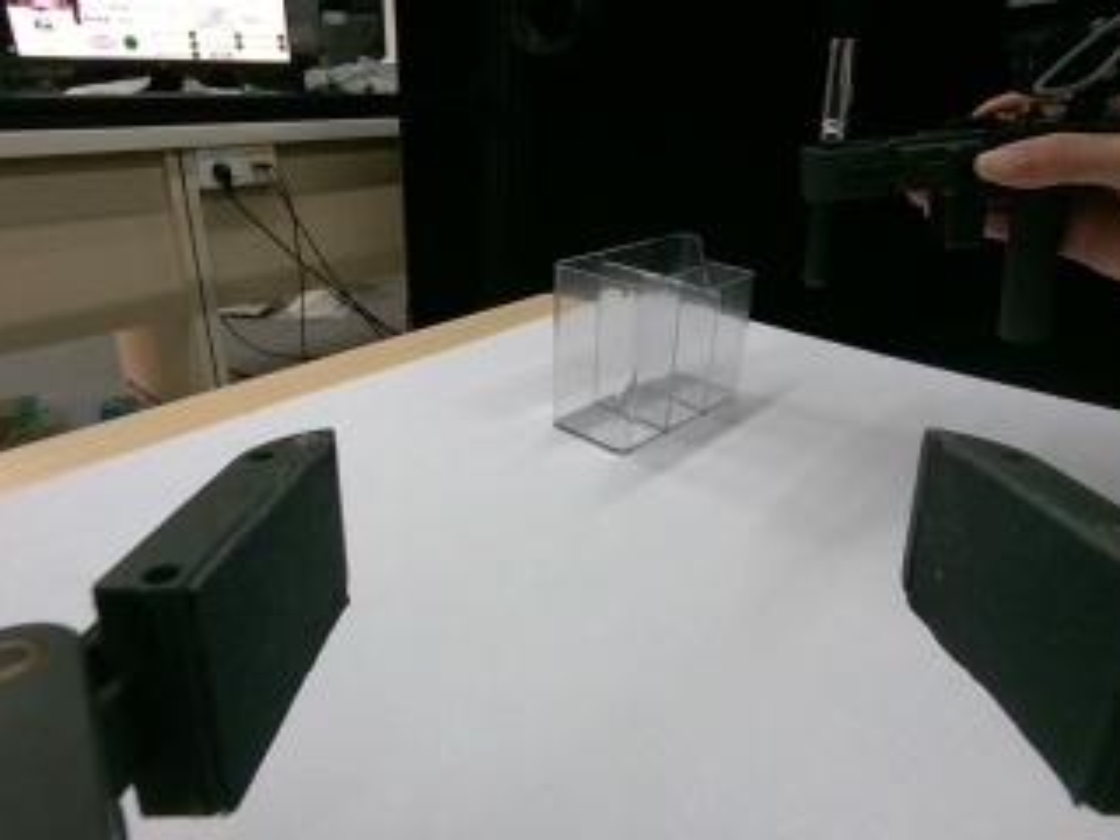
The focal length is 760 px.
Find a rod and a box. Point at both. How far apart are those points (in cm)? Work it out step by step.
Rod: at (838, 89), depth ≈ 36.2 cm
Box: at (652, 344), depth ≈ 42.7 cm
Difference across the image ≈ 14.2 cm
Depth difference = 42.7 - 36.2 = 6.5 cm
Straight-line distance = √(difference across the image² + depth difference²) = √(14.2² + 6.5²) = 15.6 cm
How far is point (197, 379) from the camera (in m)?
1.72
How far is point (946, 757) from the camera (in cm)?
25.6
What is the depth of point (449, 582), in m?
0.33
